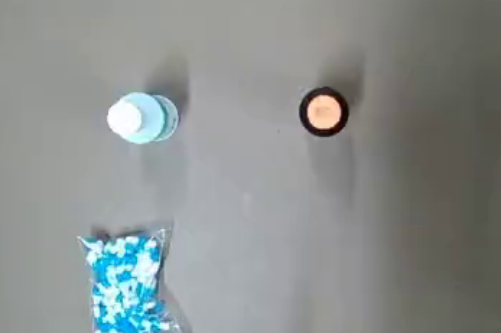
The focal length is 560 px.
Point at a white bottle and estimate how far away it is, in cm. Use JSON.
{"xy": [140, 117], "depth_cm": 47.5}
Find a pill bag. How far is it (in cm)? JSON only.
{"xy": [134, 323], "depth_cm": 58.5}
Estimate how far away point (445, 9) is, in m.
0.56
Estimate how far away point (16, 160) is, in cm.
57.1
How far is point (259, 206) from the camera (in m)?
0.58
